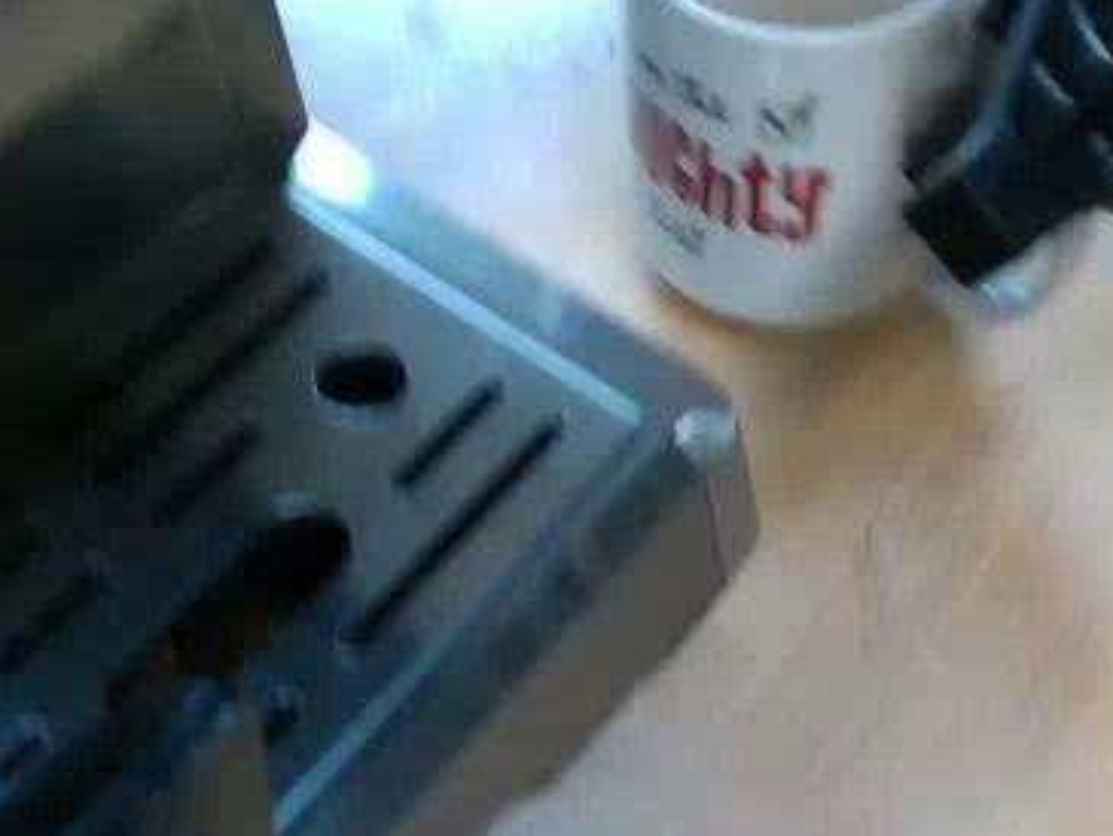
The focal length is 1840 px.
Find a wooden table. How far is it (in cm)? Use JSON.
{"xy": [1105, 608], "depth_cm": 43.7}
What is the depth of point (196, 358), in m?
0.38
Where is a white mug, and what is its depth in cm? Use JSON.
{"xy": [785, 59], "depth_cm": 38.4}
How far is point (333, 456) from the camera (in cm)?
37.1
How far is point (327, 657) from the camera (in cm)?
34.4
